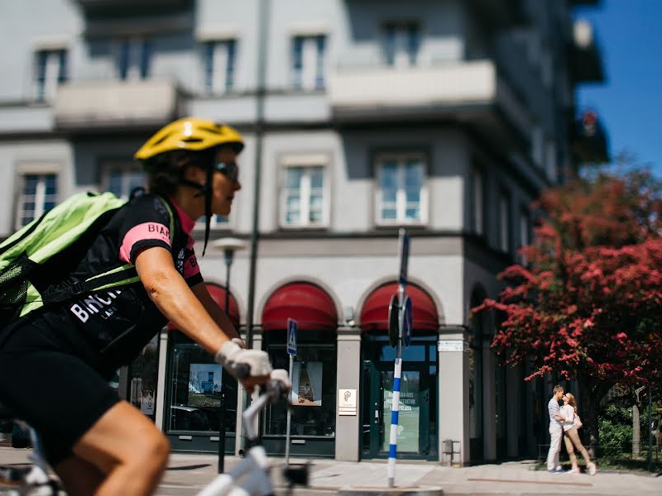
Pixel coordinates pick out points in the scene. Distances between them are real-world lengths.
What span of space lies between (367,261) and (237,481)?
1891 cm

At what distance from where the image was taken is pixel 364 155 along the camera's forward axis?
22.4 m

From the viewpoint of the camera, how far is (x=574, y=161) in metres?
37.4

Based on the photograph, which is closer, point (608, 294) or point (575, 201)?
point (608, 294)

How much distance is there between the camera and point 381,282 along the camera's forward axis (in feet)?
71.1

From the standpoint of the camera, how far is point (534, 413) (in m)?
21.7

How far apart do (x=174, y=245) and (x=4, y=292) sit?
669 mm

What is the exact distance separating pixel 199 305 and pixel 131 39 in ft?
74.0

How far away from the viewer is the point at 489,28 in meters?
24.7

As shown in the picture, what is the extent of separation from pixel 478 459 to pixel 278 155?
8882 millimetres

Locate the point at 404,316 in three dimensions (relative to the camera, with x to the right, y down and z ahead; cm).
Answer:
(104, 96, 1282)

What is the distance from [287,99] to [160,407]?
941cm

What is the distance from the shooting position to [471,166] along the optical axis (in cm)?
2250

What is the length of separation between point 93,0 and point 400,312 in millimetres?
15321

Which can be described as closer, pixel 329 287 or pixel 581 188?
pixel 329 287

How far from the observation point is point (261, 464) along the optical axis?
301 centimetres

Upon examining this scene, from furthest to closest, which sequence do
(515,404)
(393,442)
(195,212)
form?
(515,404), (393,442), (195,212)

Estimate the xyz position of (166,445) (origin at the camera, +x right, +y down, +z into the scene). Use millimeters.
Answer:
(-544, 656, 3008)

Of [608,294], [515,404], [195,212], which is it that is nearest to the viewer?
[195,212]

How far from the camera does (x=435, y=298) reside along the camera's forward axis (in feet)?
69.9

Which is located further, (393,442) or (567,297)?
(567,297)

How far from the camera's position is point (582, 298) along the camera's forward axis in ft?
63.8

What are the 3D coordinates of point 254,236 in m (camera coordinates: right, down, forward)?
(-1.89, -0.28, 22.46)
